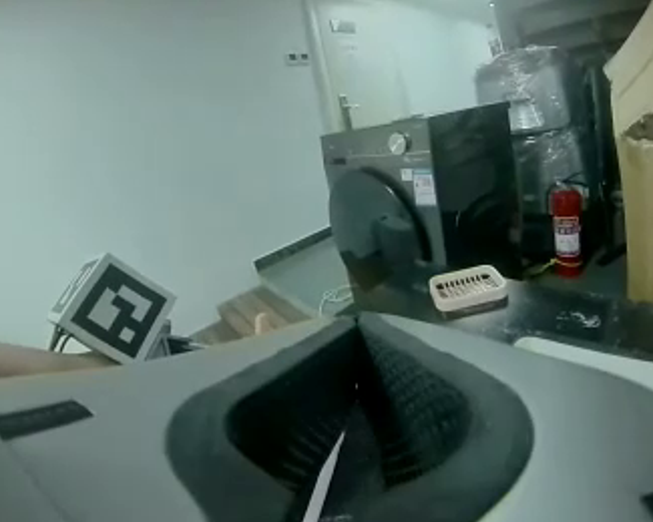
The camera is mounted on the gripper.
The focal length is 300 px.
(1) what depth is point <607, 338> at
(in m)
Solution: 0.315
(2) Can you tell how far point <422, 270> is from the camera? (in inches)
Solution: 24.0
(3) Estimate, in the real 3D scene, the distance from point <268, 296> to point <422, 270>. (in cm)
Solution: 157.7
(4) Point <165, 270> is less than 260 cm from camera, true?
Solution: yes
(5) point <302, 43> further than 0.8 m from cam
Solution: yes
